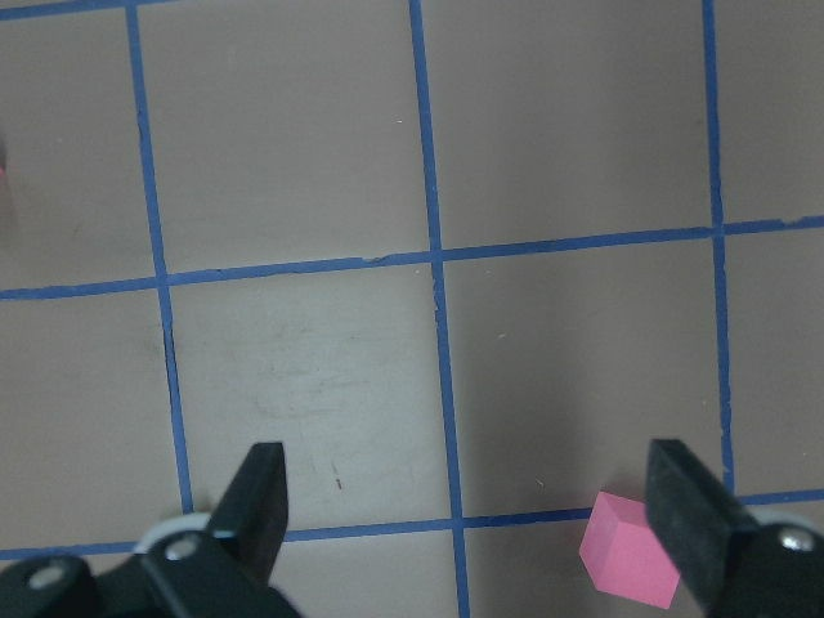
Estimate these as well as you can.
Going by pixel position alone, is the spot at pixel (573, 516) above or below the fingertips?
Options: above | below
below

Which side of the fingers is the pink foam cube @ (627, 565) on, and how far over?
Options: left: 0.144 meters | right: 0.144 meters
right: 0.144 meters

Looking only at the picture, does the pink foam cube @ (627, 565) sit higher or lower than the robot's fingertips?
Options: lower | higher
lower

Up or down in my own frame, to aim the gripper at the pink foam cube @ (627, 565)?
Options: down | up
down

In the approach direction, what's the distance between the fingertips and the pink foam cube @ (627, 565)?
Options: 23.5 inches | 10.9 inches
10.9 inches

